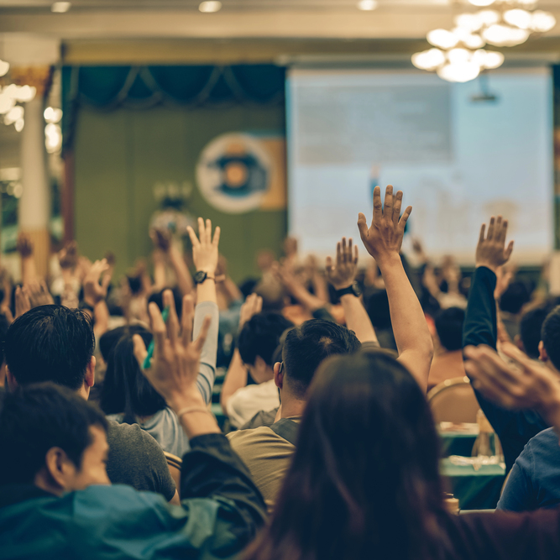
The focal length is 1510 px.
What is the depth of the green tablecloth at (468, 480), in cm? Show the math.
Opposite edges: (440, 473), (504, 473)
Physical size ≈ 23.4 cm
Size in pixels = 504 - 440 = 64 px
Depth = focal length × physical size / size in pixels = 1510 × 23.4 / 64 = 552.1 cm
